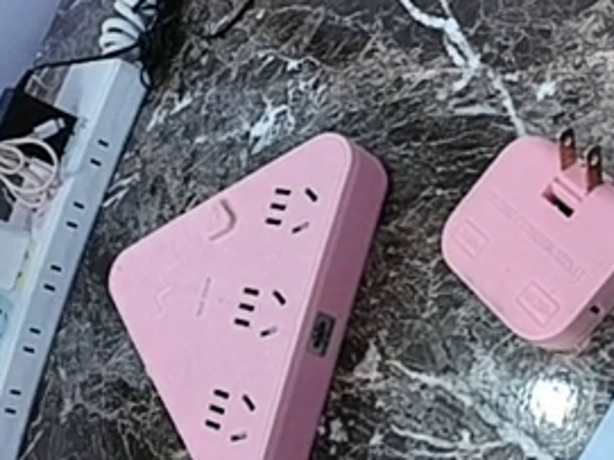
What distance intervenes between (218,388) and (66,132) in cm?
26.2

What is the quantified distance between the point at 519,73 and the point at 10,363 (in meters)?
0.357

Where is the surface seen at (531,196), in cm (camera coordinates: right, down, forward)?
(7.4, -1.2, 25.0)

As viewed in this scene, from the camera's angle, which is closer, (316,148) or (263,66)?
(316,148)

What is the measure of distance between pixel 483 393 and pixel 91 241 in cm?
31.1

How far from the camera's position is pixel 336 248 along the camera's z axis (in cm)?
29.5

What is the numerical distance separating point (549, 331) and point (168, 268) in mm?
172

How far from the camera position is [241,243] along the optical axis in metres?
0.317

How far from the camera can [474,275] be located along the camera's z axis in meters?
0.256

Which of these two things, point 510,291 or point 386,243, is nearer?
point 510,291

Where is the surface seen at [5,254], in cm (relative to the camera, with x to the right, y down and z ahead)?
(-19.8, 1.4, 48.5)

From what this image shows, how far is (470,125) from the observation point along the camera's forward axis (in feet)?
0.987

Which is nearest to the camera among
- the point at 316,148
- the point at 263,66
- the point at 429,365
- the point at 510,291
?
the point at 510,291

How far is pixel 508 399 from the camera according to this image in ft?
0.815

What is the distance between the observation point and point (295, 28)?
1.342 ft

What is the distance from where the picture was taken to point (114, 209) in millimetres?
482

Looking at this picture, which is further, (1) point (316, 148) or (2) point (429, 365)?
(1) point (316, 148)

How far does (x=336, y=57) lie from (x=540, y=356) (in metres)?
0.192

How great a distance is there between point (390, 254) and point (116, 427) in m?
0.194

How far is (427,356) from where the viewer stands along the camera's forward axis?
0.279 m

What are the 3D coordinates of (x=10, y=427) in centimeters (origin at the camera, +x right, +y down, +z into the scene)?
(-19.8, 12.4, 47.6)

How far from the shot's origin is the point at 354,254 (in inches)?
12.06

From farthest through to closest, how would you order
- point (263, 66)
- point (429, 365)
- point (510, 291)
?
point (263, 66), point (429, 365), point (510, 291)
